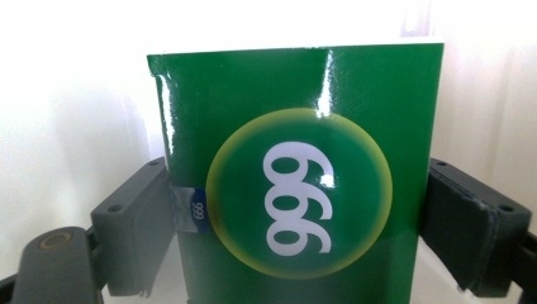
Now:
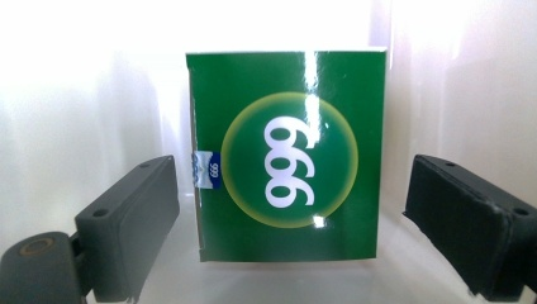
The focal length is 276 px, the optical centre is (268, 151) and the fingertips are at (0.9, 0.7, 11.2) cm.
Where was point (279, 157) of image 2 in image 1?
[285, 195]
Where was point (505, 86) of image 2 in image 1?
out of view
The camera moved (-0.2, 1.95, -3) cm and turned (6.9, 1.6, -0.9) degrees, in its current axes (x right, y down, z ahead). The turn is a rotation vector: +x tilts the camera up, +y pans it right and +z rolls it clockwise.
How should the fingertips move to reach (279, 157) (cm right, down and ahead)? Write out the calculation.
In image 1: (285, 195)
Lens distortion: small
Corrected for the turn = (285, 195) rotated by (-6.9, -1.6, 0.9) degrees = (277, 230)
Parallax in y = 230 − 157 = 73 px
Pixels from centre = 230 − 151 = 79 px
Depth = (focal length × move down − pixels from centre × move ahead) / parallax = (276 × 1.95 − 79 × (-3)) / 73 = (538.2 − (-237)) / 73 = 775.2 / 73 = 10.6 cm
Right of the camera = (x − centre x) × depth / focal length = (279 − 268) × 10.6 / 276 = 0.4 cm
Down from the camera = (y − centre y) × depth / focal length = (157 − 151) × 10.6 / 276 = 0.2 cm
Offset = (right, down, depth) − fingertips = (0.4, 0.2, 10.6) − (0.9, 0.7, 11.2) = (-0.5, -0.5, -0.6) cm
Would the fingertips close on that exact spot? yes
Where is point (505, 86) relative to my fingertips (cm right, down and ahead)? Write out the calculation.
In image 1: out of view, so can't triangulate
Estimated depth ≈ 18.0 cm
Right of the camera ≈ 15.7 cm
Down from the camera ≈ -4.3 cm
Offset = (right, down, depth) − fingertips = (15.7, -4.3, 18.0) − (0.9, 0.7, 11.2) = (14.8, -5.0, 6.8) cm
Would the fingertips close on that exact spot? no
